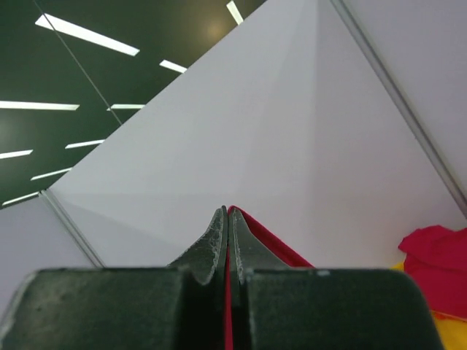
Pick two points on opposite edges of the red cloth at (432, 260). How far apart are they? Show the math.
Real size ≈ 22.0 cm
Endpoints: (432, 226), (432, 309)
Size in the image = 309 - 226 = 83 px
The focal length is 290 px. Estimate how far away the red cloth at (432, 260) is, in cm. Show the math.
Depth = focal length * real size / size in the image = 290 * 22.0 / 83 = 76.9 cm
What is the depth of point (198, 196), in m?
0.976
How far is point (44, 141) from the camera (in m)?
3.000
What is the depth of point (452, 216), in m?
0.818
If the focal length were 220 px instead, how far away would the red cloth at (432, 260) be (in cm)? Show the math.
Depth = focal length * real size / size in the image = 220 * 22.0 / 83 = 58.3 cm
